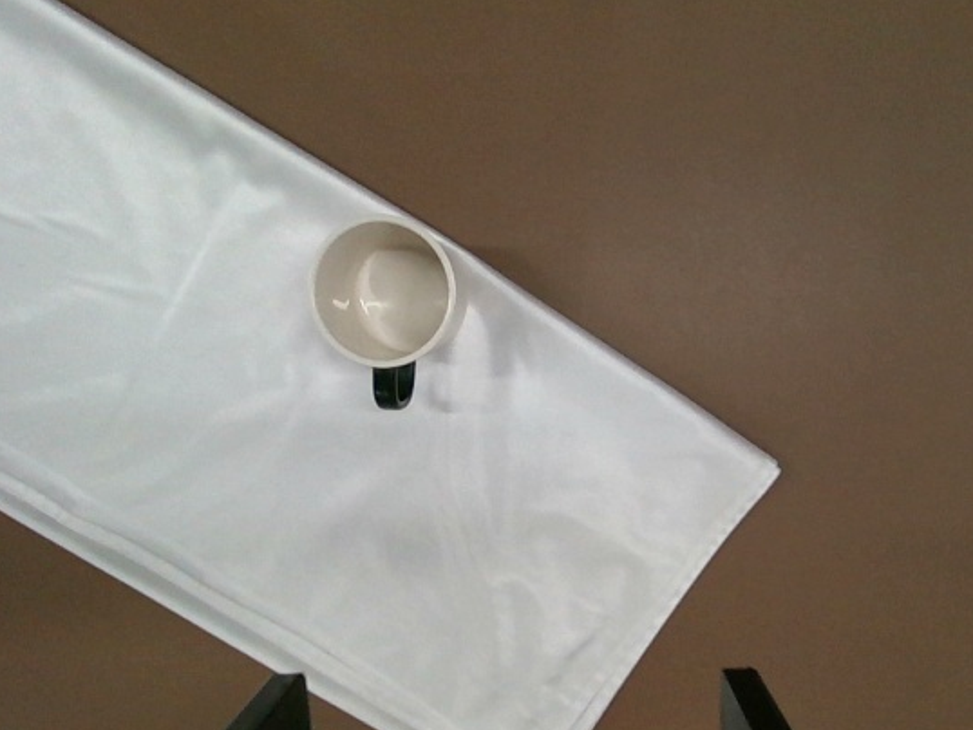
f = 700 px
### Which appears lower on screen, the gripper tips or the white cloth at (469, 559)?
The gripper tips

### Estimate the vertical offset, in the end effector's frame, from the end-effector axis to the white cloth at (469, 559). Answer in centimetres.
Down 8.8 centimetres

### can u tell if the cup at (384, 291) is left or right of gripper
Left

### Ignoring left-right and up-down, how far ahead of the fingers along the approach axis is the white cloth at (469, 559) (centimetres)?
Approximately 37.3 centimetres

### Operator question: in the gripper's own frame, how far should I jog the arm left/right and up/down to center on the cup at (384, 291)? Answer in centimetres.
Left 11.9 centimetres; up 11.7 centimetres

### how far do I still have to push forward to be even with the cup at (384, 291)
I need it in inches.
Approximately 14.7 inches

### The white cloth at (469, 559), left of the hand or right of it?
Left

